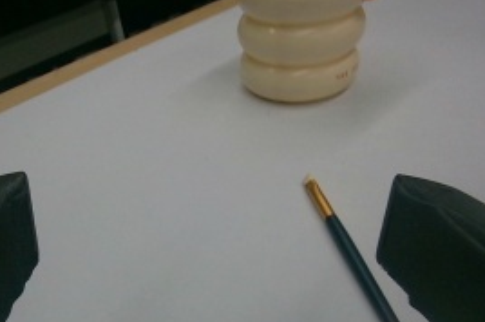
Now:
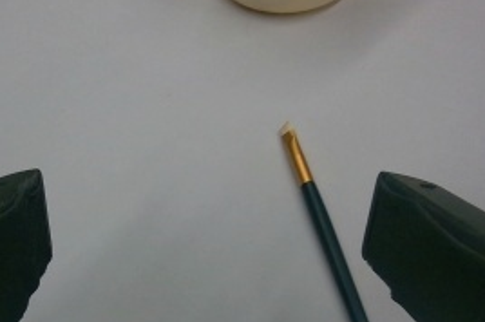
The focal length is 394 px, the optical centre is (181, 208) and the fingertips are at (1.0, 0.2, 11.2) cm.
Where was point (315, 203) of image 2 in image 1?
[339, 231]
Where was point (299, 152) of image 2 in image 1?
[321, 195]
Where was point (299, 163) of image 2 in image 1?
[322, 203]
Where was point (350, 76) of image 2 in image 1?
[358, 141]
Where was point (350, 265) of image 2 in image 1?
[374, 276]
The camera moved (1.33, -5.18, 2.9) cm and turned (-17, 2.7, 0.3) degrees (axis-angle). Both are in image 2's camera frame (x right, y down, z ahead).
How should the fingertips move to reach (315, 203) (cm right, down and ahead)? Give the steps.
Match in image 1: (339, 231)
Lens distortion: small
Corrected for the turn = (339, 231) rotated by (17, -2.7, -0.3) degrees = (322, 112)
Disparity in y = 112 − 203 = -91 px
Pixels from centre = 112 − 208 = -96 px
Depth = (focal length × move down − pixels from centre × move ahead) / disparity = (394 × (-5.18) − (-96) × 2.9) / (-91) = (-2040.92 − (-278.4)) / (-91) = -1762.52 / (-91) = 19.4 cm
Right of the camera = (x − centre x) × depth / focal length = (315 − 181) × 19.4 / 394 = 6.6 cm
Down from the camera = (y − centre y) × depth / focal length = (203 − 208) × 19.4 / 394 = -0.2 cm
From the fingertips = (right, down, depth) − fingertips = (6.6, -0.2, 19.4) − (1.0, 0.2, 11.2) = (5.6, -0.4, 8.2) cm
Between the fingers? no
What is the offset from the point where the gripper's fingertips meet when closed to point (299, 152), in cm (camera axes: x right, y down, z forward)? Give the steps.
Match in image 1: (321, 195)
Lens distortion: small
Corrected for the turn = (321, 195) rotated by (17, -2.7, -0.3) degrees = (307, 74)
Disparity in y = 74 − 152 = -78 px
Pixels from centre = 74 − 208 = -134 px
Depth = (focal length × move down − pixels from centre × move ahead) / disparity = (394 × (-5.18) − (-134) × 2.9) / (-78) = (-2040.92 − (-388.6)) / (-78) = -1652.32 / (-78) = 21.2 cm
Right of the camera = (x − centre x) × depth / focal length = (299 − 181) × 21.2 / 394 = 6.3 cm
Down from the camera = (y − centre y) × depth / focal length = (152 − 208) × 21.2 / 394 = -3.0 cm
From the fingertips = (right, down, depth) − fingertips = (6.3, -3.0, 21.2) − (1.0, 0.2, 11.2) = (5.3, -3.2, 10.0) cm
Between the fingers? no
